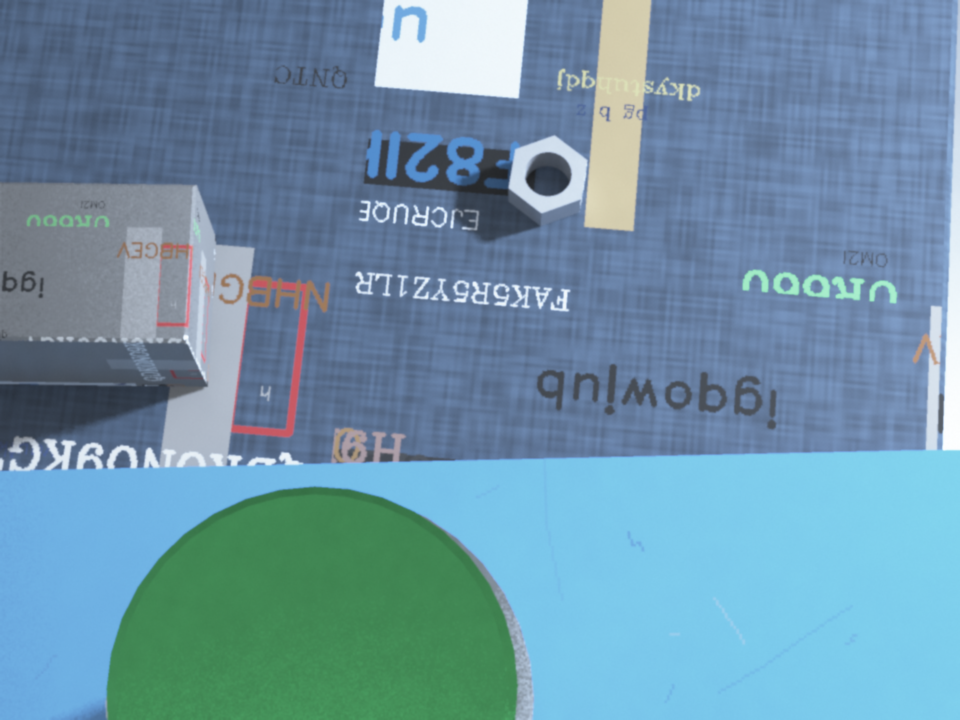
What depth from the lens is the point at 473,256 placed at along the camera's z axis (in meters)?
0.576

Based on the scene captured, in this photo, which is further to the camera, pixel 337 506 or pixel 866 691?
pixel 866 691

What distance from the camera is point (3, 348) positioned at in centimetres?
53.5

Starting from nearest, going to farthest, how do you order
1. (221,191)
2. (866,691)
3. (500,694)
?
(500,694) → (866,691) → (221,191)

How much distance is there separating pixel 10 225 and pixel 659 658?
194 millimetres

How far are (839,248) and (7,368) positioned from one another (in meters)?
0.219

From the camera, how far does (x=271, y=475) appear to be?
556 millimetres

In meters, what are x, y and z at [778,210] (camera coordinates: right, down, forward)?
(0.080, -0.040, 0.579)

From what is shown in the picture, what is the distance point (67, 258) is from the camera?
0.533m

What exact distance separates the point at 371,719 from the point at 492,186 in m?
0.224

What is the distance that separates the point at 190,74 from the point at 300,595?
0.235 meters

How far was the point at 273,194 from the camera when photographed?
0.581 metres

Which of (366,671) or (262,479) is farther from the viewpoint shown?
(262,479)

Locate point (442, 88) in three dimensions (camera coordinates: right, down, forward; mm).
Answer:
(-10, -74, 589)

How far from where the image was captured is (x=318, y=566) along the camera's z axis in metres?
0.396

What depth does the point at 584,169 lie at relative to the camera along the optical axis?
0.572 m

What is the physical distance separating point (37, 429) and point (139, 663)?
0.184 m

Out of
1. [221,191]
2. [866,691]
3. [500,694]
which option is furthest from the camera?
[221,191]

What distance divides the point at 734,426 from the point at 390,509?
0.183m

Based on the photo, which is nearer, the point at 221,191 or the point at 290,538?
the point at 290,538

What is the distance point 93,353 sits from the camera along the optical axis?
537 millimetres

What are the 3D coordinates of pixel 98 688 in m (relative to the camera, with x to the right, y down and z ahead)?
(-0.095, 0.082, 0.541)

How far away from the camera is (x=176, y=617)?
394 mm
